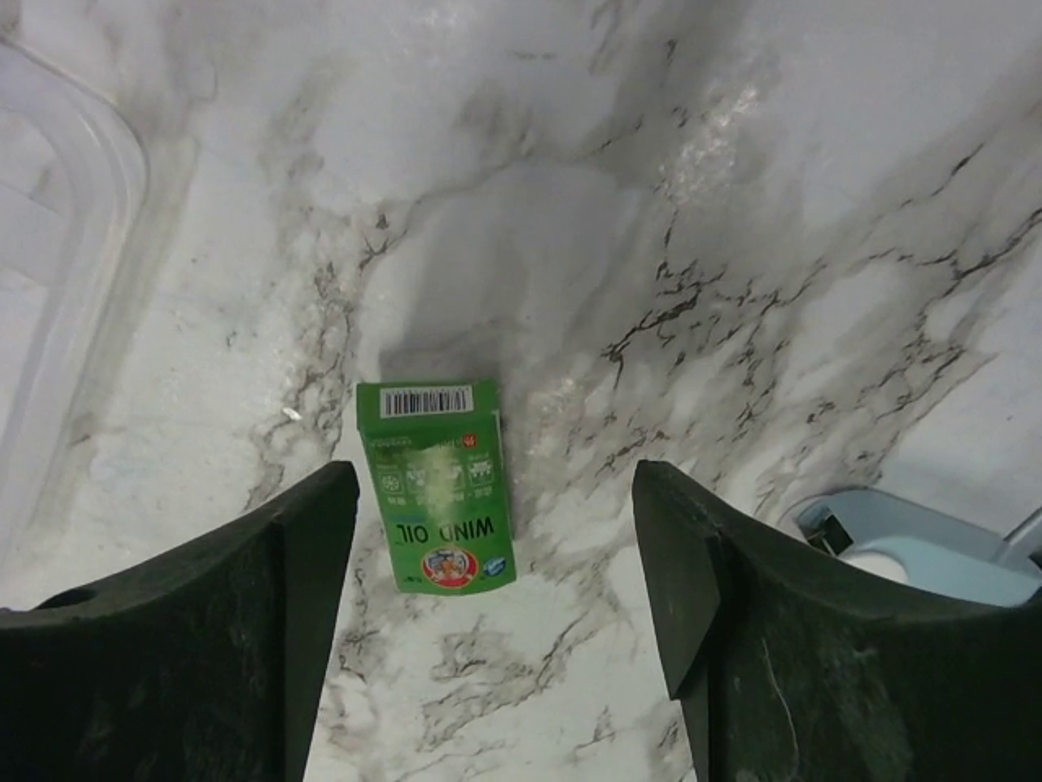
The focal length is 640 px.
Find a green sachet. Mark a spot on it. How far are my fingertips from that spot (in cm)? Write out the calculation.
Where the fingertips would meet: pixel (494, 472), depth ≈ 14.9 cm
Green sachet: pixel (437, 486), depth ≈ 15.8 cm
Forward = object depth - fingertip depth = 15.8 - 14.9 = 0.9 cm
Right of the fingertips ≈ -1.5 cm
Down from the fingertips ≈ 0.5 cm
Straight-line distance = √(forward² + right² + down²) = √(0.9² + (-1.5)² + 0.5²) = 1.8 cm
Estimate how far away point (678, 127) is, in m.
0.14
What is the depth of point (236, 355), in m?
0.17
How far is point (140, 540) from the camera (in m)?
0.20
